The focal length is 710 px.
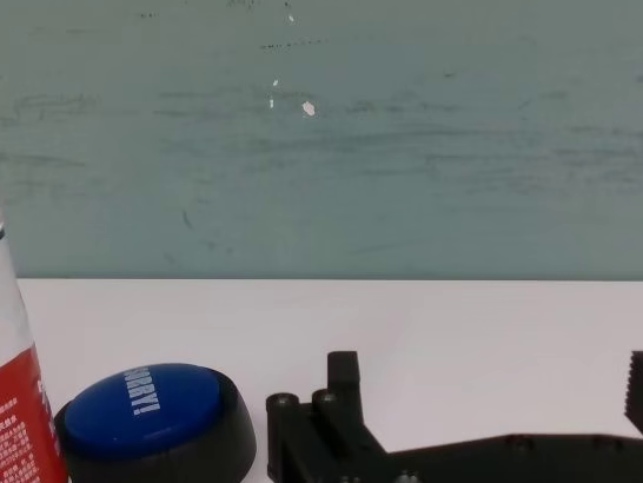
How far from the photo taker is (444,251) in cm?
49.2

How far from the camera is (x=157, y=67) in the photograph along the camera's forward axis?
50.3 cm

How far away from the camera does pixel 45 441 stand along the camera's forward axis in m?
0.23

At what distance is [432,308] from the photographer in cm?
45.1

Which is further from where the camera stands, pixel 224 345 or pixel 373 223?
pixel 373 223

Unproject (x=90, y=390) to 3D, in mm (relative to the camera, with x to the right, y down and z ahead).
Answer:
(-100, 64, 308)

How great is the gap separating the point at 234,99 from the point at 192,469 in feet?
0.94

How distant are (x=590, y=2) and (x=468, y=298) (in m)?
0.19

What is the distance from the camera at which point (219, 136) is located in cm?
50.7

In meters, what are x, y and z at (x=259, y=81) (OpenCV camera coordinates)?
(-0.042, -0.108, 0.486)

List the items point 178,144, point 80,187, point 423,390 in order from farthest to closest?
1. point 80,187
2. point 178,144
3. point 423,390

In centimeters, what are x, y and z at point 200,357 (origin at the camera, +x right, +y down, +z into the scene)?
(-7.1, 6.8, 41.7)

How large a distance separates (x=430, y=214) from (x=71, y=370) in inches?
9.81

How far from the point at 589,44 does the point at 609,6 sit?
0.88 inches

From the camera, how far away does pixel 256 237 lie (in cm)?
52.7

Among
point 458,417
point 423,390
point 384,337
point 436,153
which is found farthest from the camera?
point 436,153

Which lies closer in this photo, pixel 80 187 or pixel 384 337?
pixel 384 337

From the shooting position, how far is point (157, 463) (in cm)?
27.0

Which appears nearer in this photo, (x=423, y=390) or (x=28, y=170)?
(x=423, y=390)

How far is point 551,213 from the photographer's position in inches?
18.28

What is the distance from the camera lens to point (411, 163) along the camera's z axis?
0.48m

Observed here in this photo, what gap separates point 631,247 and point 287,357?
232 millimetres

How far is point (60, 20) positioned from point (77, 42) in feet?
0.06
